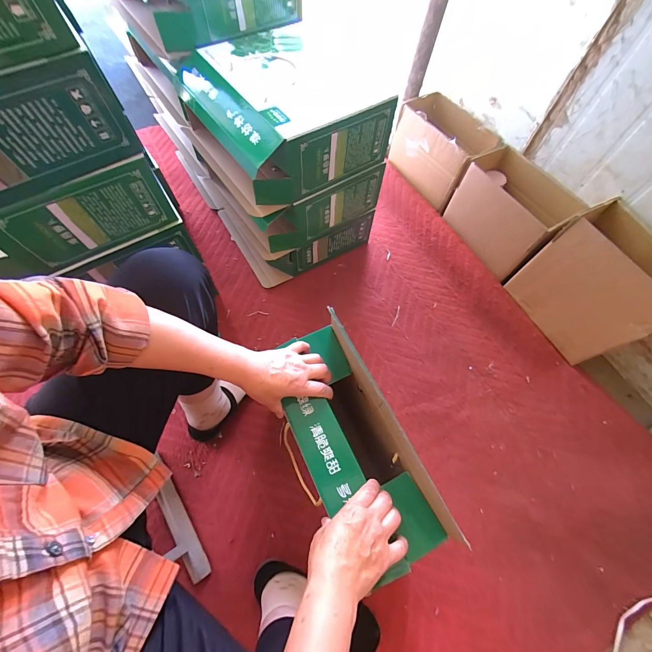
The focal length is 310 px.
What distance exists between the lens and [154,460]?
1.386 feet

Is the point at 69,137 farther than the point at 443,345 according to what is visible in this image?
No

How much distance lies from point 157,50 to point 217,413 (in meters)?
0.802

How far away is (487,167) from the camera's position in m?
0.878

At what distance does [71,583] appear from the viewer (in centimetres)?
23.0

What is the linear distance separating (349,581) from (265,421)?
0.450 meters

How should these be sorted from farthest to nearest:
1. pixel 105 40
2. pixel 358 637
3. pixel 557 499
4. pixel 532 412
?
pixel 105 40
pixel 532 412
pixel 557 499
pixel 358 637

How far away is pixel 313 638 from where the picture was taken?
26.5 centimetres

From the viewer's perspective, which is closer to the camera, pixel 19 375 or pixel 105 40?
pixel 19 375

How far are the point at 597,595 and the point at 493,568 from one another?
191 mm

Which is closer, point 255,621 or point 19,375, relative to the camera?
point 19,375

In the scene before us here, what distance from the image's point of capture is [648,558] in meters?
0.590

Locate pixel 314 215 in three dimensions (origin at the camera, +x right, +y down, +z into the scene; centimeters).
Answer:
(-2.7, -26.1, 71.9)

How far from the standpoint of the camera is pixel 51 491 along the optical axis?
0.929 ft

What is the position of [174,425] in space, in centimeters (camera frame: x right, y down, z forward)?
(-35.8, 23.5, 72.1)

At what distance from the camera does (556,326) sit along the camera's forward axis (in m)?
0.764

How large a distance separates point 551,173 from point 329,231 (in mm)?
575

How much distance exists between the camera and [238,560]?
1.994 feet

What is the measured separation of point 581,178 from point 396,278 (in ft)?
1.591

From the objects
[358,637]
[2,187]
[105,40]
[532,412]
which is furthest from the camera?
[105,40]

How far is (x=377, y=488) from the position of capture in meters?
0.399

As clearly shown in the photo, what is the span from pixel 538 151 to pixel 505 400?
638 mm

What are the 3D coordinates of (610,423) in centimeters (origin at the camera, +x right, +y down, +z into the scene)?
(64.7, 22.1, 69.4)
